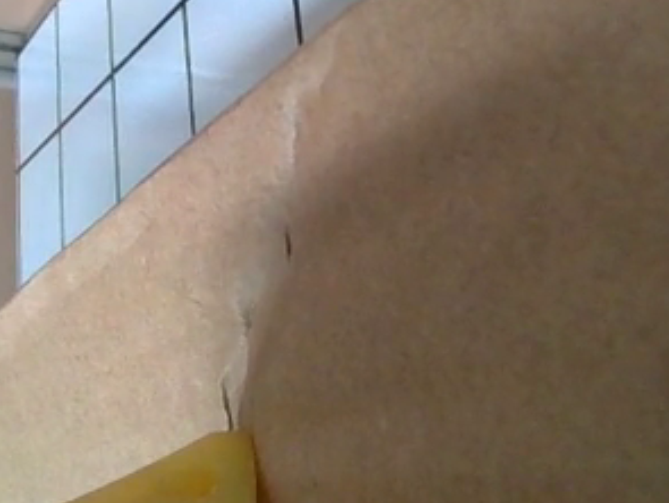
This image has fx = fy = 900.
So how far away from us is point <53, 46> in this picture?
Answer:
It's 63.2 cm away.
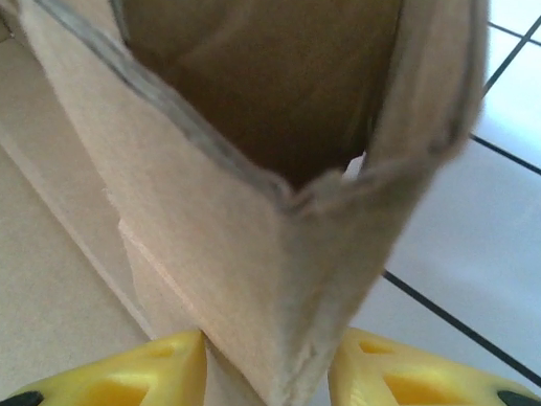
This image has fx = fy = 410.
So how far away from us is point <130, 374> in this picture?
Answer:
It's 7.0 cm away.
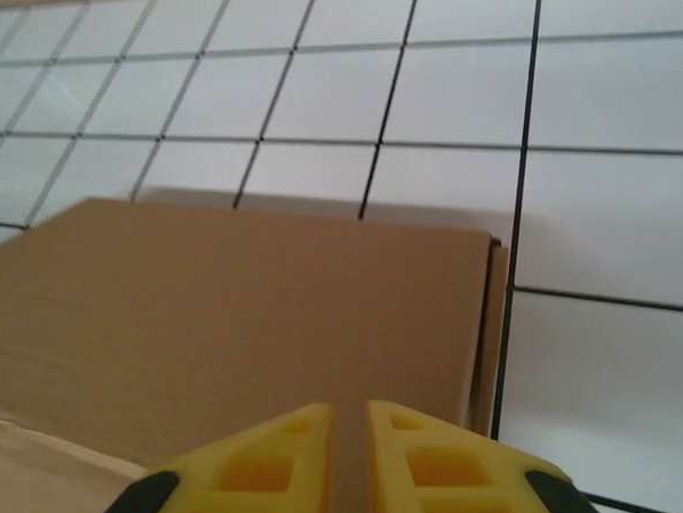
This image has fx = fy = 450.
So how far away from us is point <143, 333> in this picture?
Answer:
It's 21.6 cm away.
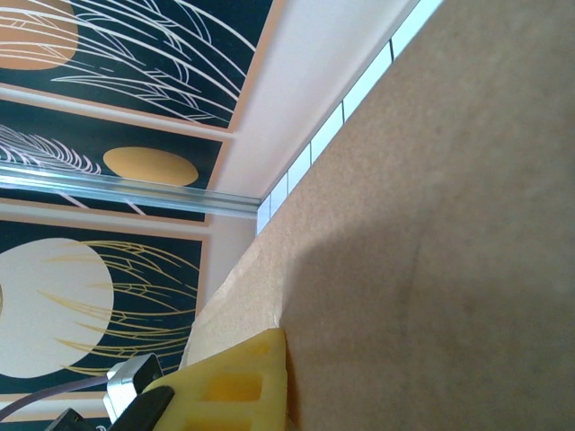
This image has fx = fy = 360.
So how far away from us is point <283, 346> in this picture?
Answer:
It's 8.1 cm away.
